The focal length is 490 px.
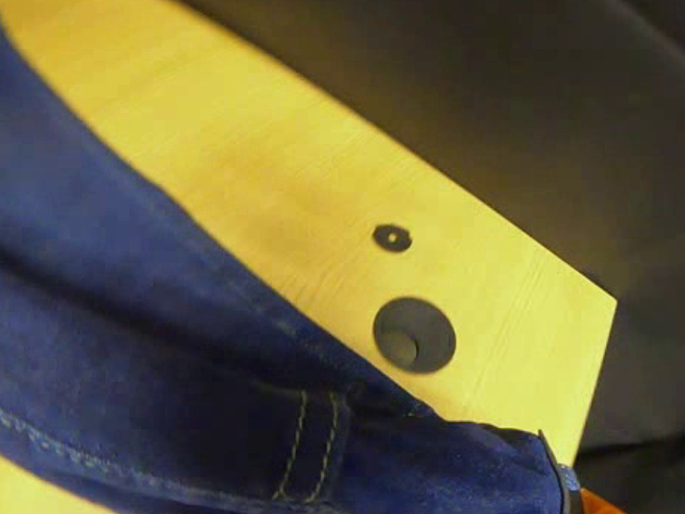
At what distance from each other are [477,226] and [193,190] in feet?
0.974

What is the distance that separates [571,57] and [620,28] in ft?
0.162

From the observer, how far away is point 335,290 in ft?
1.352

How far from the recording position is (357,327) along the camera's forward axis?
0.399m

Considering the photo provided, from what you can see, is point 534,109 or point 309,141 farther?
point 309,141

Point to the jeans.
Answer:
[73,364]

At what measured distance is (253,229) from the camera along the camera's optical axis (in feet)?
1.398

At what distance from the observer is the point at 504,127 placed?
399mm

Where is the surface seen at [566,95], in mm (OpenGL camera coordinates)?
(164, 148, -324)

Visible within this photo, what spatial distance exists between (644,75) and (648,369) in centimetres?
49.2

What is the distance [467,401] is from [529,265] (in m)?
0.197

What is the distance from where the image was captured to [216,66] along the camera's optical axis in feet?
1.726

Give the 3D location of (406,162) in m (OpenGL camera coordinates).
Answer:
(0.066, 0.118, -0.518)

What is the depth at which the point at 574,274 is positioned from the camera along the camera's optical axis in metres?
0.498

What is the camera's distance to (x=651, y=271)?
1.335ft

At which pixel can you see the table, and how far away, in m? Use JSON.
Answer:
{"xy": [237, 141], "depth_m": 0.474}

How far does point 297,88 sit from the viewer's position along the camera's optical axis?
1.770 ft
